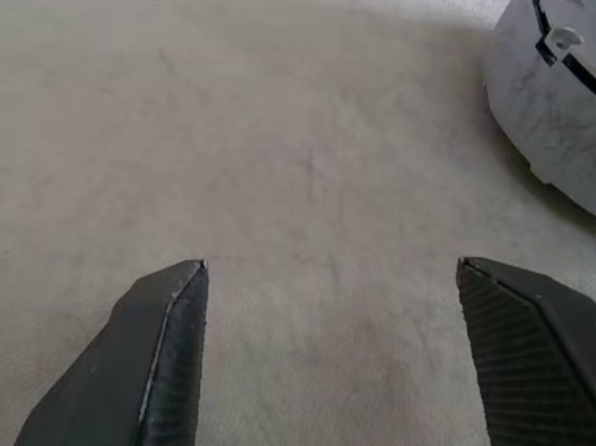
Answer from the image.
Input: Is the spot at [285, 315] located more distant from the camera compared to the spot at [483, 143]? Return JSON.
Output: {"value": false}
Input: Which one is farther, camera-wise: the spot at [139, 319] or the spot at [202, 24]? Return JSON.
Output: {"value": "spot at [202, 24]"}
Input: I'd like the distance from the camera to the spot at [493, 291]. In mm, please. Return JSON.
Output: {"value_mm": 98}
